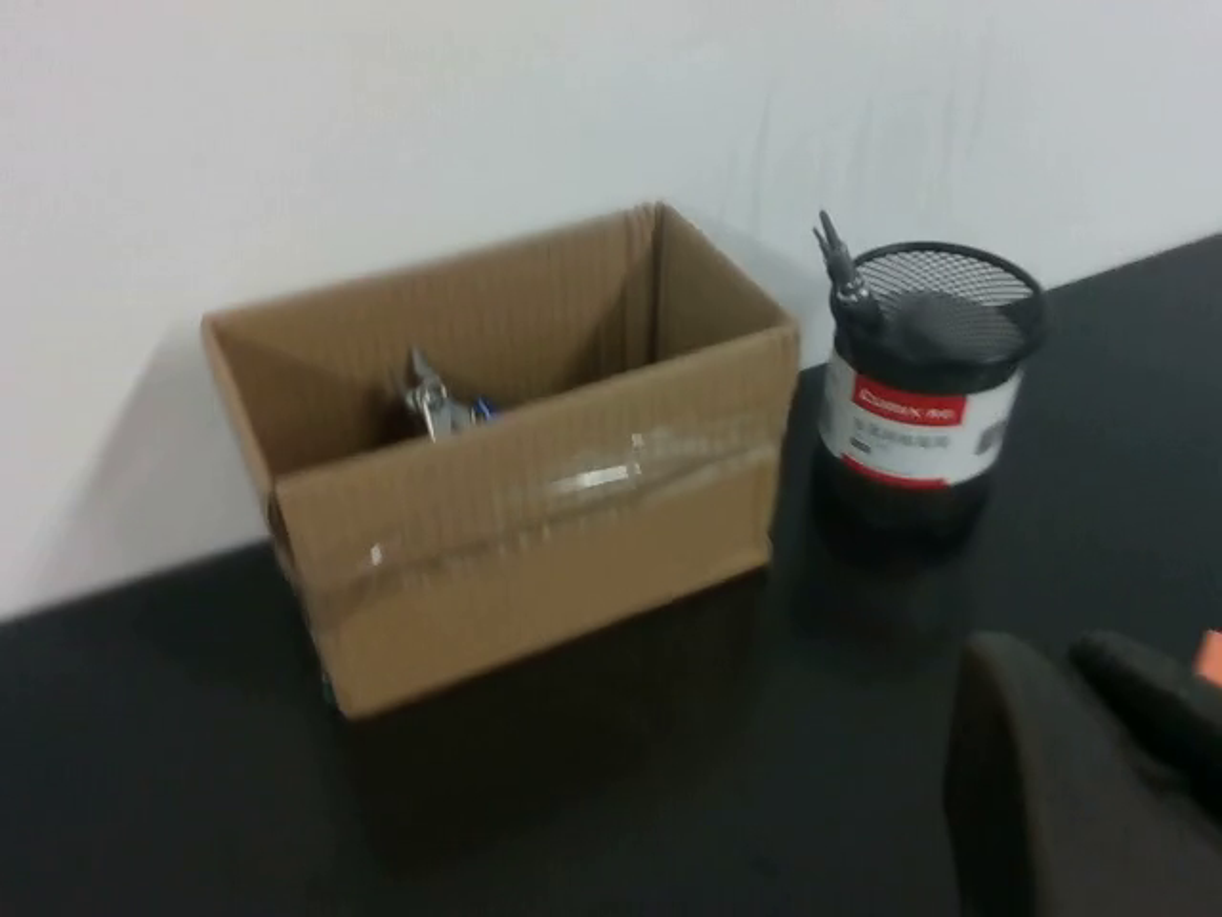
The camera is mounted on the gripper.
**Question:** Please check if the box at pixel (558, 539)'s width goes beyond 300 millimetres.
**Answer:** No.

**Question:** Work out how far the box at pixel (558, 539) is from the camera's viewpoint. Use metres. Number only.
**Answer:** 0.453

